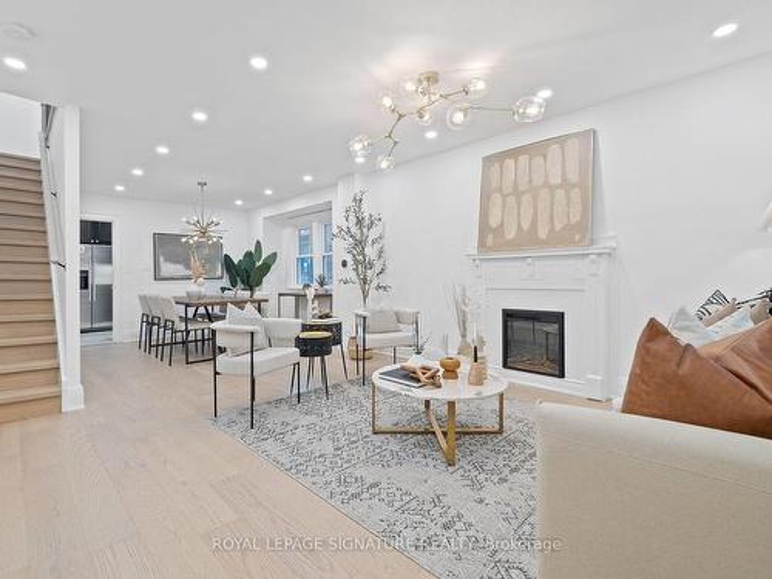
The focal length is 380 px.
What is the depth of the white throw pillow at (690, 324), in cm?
148.5
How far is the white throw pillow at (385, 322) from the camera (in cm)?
432.4
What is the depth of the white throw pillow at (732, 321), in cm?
173.0
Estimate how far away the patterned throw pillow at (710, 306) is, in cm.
274.5
